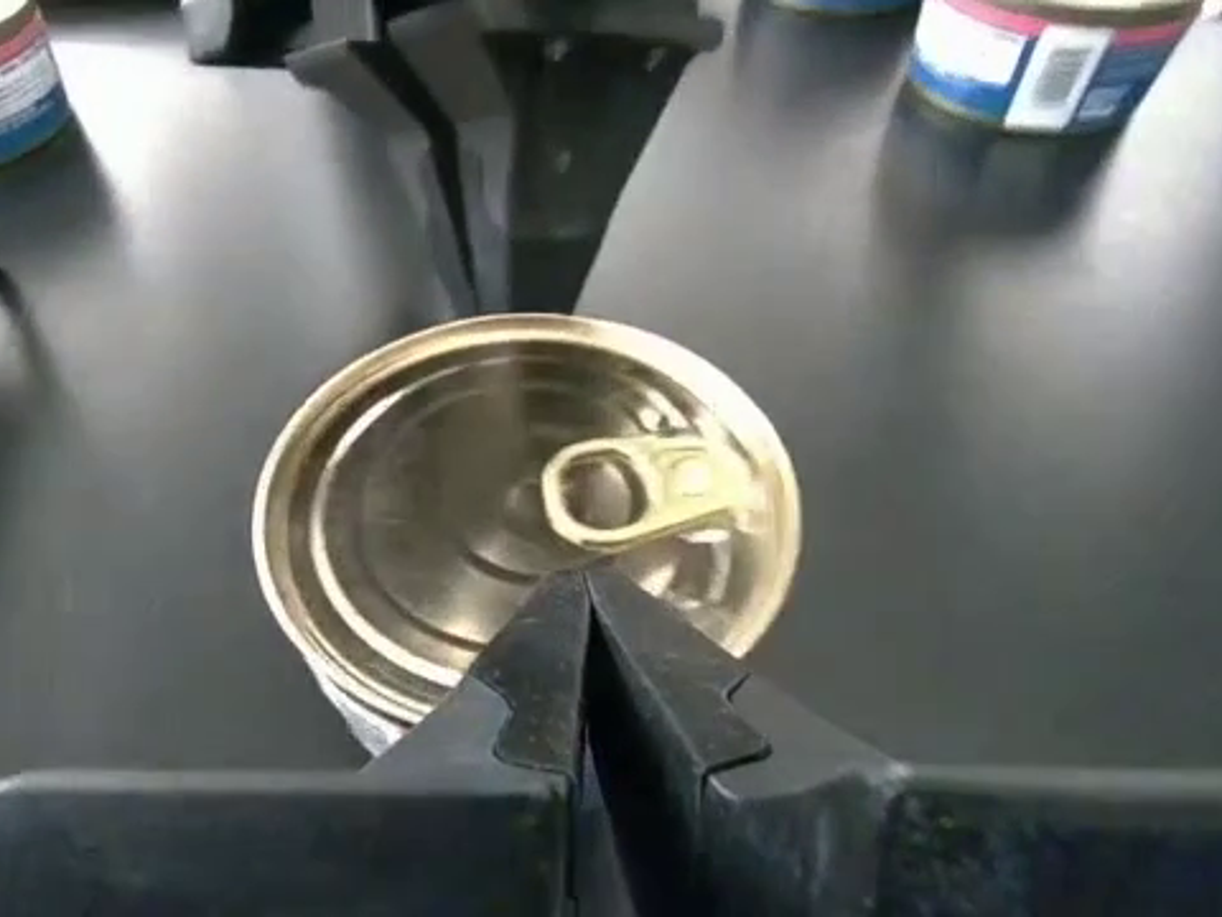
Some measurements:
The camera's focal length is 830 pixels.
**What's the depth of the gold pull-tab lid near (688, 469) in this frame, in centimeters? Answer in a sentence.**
Relative to the camera, the gold pull-tab lid near (688, 469) sits at a depth of 13.0 cm.

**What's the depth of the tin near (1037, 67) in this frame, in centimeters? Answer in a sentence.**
Relative to the camera, the tin near (1037, 67) sits at a depth of 26.8 cm.

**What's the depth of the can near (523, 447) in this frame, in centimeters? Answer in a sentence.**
Relative to the camera, the can near (523, 447) sits at a depth of 13.6 cm.

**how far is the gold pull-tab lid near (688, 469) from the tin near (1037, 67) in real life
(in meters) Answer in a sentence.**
In the real scene, the tin near (1037, 67) and the gold pull-tab lid near (688, 469) are separated by 0.239 m, point to point.

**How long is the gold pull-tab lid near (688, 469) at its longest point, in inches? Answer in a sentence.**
The length of the gold pull-tab lid near (688, 469) is about 1.2 in.

